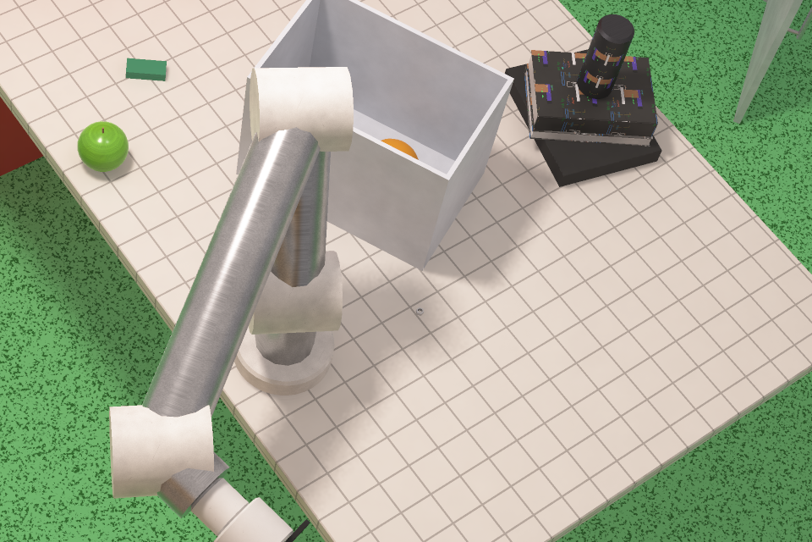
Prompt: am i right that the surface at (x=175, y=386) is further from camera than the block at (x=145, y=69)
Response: no

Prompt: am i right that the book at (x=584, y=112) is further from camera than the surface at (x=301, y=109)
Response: yes

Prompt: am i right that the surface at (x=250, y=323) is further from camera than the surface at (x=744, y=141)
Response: no

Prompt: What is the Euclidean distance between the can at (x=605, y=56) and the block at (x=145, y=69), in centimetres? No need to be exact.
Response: 66

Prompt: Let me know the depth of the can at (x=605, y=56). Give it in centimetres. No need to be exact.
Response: 242

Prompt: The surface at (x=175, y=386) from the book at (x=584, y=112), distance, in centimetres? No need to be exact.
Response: 85

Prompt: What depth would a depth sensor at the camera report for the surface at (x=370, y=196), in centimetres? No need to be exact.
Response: 233

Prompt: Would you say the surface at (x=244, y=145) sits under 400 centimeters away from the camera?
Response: yes

